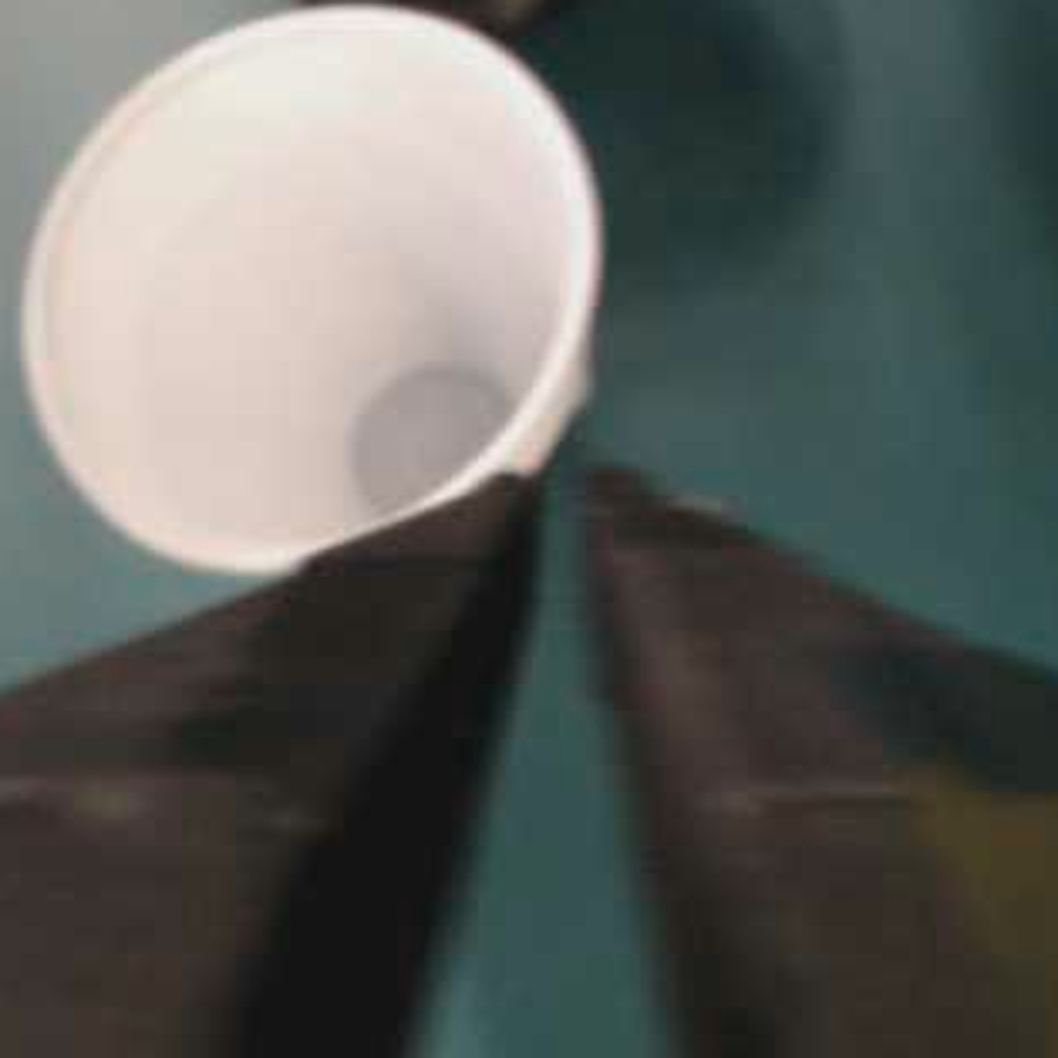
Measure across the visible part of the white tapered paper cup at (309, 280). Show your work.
Real span: about 7.9 cm
Edges: (28, 390), (590, 171)
Span in pixels = sqrt((590 - 28)^2 + (390 - 171)^2) = 603 px
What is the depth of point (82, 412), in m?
0.285
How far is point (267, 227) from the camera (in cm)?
32.0
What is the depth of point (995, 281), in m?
0.340
